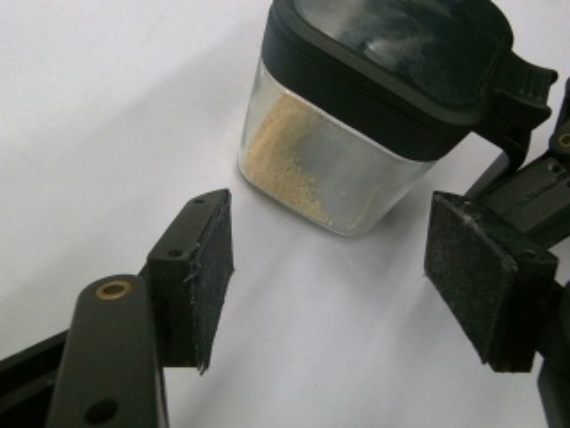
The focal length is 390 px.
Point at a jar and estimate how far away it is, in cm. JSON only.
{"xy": [341, 168], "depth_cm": 14.5}
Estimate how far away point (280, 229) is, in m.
0.17
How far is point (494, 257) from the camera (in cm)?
7.5
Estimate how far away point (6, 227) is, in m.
0.15
